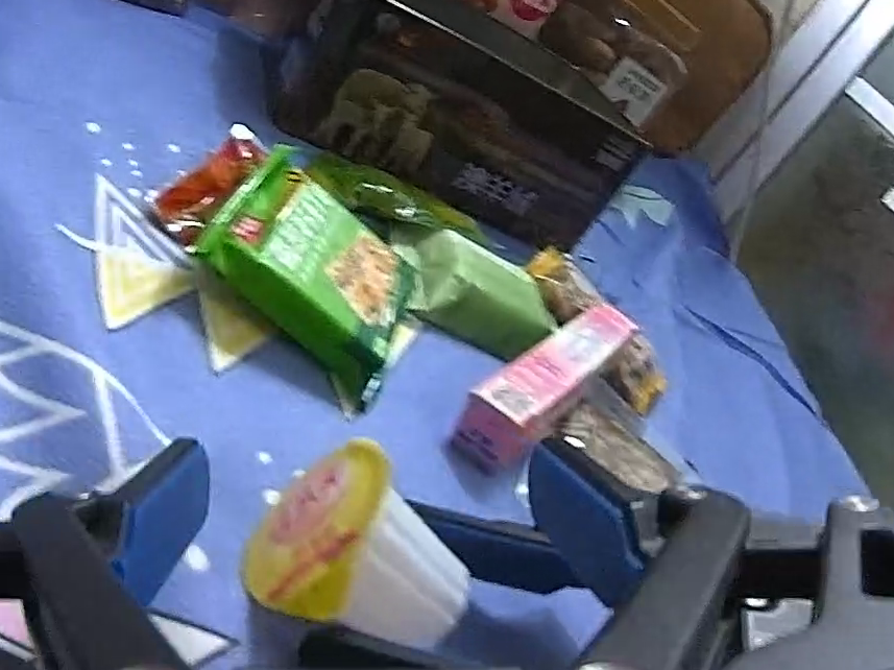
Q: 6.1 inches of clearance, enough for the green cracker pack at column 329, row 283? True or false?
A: true
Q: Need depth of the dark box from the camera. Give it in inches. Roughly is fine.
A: approx. 15 inches
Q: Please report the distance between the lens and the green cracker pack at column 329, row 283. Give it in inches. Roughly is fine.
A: approx. 10 inches
